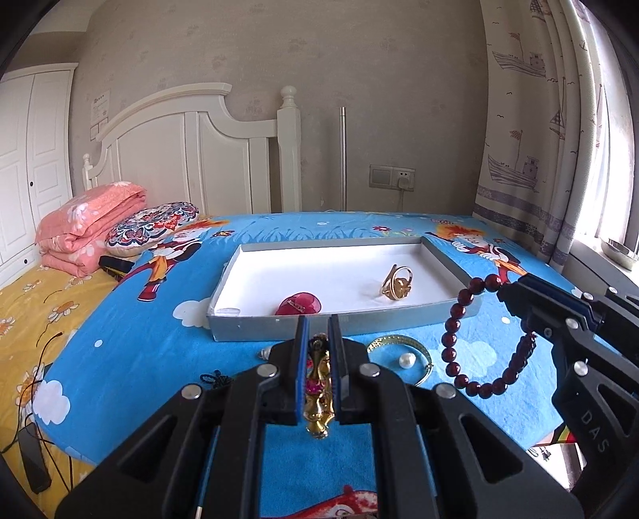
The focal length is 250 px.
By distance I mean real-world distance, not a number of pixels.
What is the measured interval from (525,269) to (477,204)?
390mm

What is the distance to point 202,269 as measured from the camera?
1.149 ft

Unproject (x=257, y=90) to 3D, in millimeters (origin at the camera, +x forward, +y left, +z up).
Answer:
(787, 243, 691)

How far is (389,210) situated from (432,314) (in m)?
0.76

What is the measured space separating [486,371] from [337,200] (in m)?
0.84

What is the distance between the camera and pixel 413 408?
2.60 inches

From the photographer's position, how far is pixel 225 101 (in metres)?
0.82

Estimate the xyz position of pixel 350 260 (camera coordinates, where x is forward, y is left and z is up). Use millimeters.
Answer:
(354, -46, 3)

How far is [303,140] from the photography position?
2.819ft

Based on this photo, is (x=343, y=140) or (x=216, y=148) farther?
(x=216, y=148)

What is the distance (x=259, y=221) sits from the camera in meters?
0.53

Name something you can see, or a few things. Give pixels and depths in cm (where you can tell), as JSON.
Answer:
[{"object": "bracelet", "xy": [455, 343]}, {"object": "pearl", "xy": [407, 361], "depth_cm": 18.4}, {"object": "blue bedspread", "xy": [132, 351], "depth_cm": 19.0}, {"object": "gold ring", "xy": [396, 284]}]

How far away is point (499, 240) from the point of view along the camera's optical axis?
0.46m

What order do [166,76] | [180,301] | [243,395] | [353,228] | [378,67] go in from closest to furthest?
[243,395] < [180,301] < [353,228] < [378,67] < [166,76]

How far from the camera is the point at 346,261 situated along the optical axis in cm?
35.3

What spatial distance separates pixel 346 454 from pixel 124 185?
1.30 m

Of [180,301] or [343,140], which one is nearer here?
[180,301]

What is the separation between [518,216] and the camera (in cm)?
51.4
